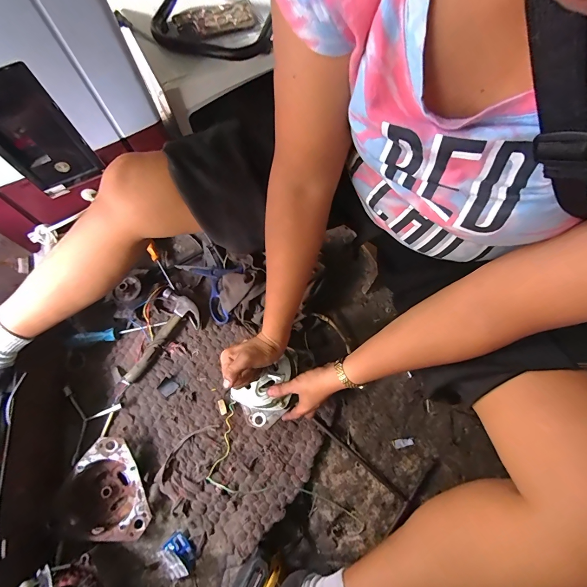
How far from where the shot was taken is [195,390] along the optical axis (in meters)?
0.63

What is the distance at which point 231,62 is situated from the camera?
62.3 cm

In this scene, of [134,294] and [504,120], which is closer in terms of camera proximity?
[504,120]

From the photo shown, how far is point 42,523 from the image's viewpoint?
21.83 inches

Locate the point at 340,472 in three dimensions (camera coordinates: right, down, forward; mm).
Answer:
(89, 338, 593)

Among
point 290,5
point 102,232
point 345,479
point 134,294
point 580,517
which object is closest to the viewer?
point 290,5

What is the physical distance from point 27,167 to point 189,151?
326 millimetres

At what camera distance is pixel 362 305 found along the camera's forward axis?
0.72 meters

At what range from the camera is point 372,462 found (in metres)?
0.60

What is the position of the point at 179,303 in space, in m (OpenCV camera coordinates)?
(-0.244, 0.020, 0.670)

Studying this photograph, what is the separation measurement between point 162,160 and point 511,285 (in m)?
0.46

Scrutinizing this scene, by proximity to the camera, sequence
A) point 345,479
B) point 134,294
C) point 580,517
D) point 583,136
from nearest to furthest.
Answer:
point 583,136 → point 580,517 → point 345,479 → point 134,294

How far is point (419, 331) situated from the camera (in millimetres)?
385

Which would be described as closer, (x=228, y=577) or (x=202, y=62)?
(x=228, y=577)

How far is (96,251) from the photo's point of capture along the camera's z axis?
0.47 m

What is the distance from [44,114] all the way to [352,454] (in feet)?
2.59

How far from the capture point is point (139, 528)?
52.8cm

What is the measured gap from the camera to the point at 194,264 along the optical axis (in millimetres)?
750

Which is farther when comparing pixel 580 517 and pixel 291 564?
pixel 291 564

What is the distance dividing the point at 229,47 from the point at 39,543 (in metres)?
0.99

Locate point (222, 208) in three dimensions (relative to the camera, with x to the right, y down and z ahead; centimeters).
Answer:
(-10.3, -12.4, 45.5)

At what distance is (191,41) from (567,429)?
0.88 metres

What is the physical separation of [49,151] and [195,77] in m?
0.30
